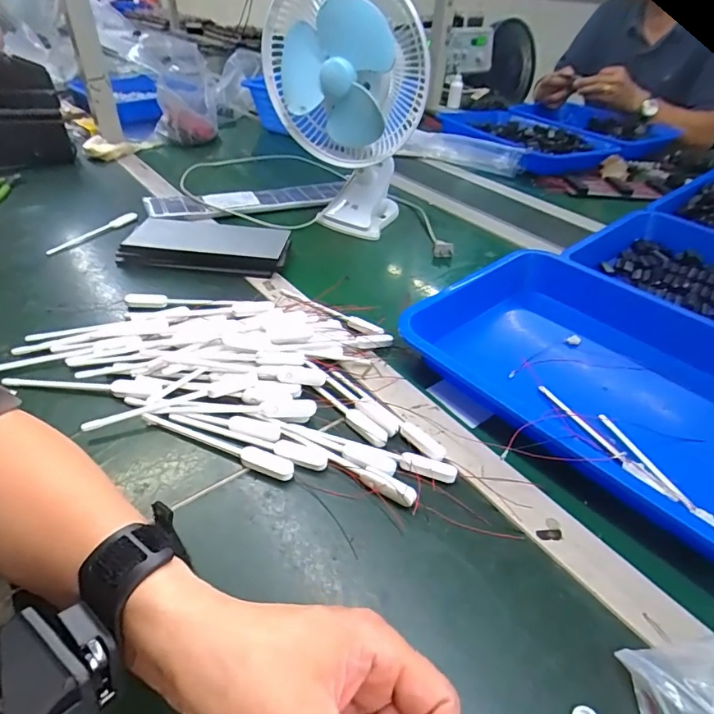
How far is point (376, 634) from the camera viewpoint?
0.650 feet

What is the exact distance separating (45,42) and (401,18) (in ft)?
4.410

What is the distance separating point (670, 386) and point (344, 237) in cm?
46.4

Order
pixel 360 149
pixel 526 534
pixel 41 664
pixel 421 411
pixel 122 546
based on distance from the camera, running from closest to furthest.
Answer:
pixel 41 664 < pixel 122 546 < pixel 526 534 < pixel 421 411 < pixel 360 149

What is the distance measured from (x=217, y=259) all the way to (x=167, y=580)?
446 millimetres

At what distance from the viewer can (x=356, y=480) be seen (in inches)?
14.58

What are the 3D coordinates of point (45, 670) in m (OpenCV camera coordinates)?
(-0.125, 0.126, 0.188)

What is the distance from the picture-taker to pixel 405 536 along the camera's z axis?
1.109ft

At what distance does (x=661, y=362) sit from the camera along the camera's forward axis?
1.604ft

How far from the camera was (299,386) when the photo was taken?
17.13 inches

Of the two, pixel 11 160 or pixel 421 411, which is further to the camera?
pixel 11 160

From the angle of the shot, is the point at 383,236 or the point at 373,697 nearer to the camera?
the point at 373,697

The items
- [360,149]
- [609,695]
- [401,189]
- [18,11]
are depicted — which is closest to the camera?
[609,695]

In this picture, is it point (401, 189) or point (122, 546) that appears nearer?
point (122, 546)

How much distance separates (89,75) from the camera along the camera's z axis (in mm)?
836

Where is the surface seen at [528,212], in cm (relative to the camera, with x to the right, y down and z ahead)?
(30.2, -25.3, 82.2)

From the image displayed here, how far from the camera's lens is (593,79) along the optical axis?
112.1cm

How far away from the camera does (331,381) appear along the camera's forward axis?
0.438 meters

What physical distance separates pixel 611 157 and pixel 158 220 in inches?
34.71

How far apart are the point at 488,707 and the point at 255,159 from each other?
0.955m

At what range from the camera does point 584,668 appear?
10.95 inches

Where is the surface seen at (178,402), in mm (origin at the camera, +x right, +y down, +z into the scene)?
(-159, 40, 416)

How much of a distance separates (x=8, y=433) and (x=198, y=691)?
0.211 m
